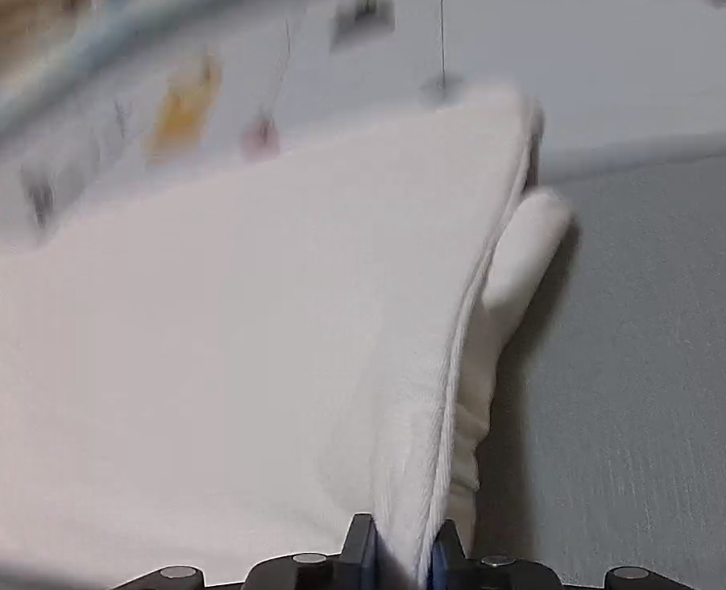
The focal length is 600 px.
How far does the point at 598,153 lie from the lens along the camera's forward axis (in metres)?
0.304

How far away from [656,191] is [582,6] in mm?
196

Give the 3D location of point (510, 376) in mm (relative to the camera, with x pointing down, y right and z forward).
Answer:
(35, 64, 255)

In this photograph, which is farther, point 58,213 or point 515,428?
point 58,213

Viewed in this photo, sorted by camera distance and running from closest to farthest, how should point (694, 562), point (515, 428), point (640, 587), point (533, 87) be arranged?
point (640, 587)
point (694, 562)
point (515, 428)
point (533, 87)

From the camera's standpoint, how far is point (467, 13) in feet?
1.436

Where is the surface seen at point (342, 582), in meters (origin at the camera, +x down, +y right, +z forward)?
(0.048, -0.004, 0.093)

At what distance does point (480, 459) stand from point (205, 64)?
0.507 metres

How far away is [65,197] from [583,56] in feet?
1.607

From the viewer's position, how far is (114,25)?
769mm

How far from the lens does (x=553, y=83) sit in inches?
13.84

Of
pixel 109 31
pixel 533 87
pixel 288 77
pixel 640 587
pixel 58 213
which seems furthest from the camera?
pixel 109 31

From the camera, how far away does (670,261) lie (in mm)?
252

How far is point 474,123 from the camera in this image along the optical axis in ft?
0.997

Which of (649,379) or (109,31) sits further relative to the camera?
(109,31)

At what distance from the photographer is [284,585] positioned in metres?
0.085

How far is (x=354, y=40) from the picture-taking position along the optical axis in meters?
0.478

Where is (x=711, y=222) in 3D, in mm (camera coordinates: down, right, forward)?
(-40, 164, 253)

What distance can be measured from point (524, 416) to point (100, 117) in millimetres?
601

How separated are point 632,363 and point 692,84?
19.1 centimetres

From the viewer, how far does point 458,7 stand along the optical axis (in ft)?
1.464

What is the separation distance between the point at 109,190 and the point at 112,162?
1.90 inches
